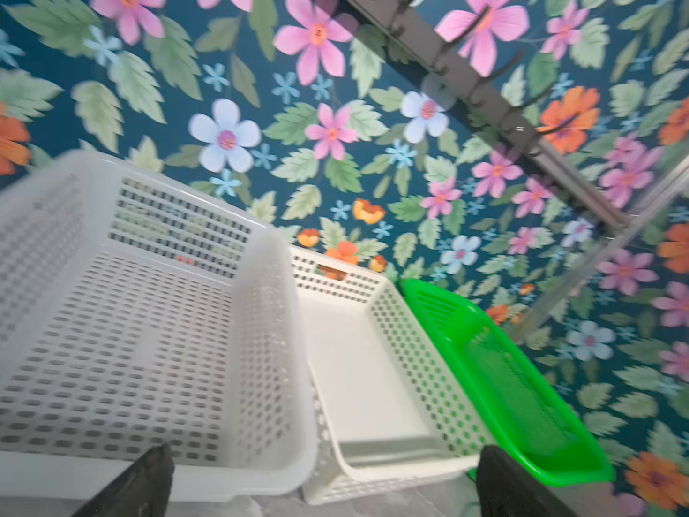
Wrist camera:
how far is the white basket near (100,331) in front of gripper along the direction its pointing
20.6 centimeters
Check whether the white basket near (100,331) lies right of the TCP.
no
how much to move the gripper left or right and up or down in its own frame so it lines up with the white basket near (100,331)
left: 23.7 centimeters / down: 10.0 centimeters
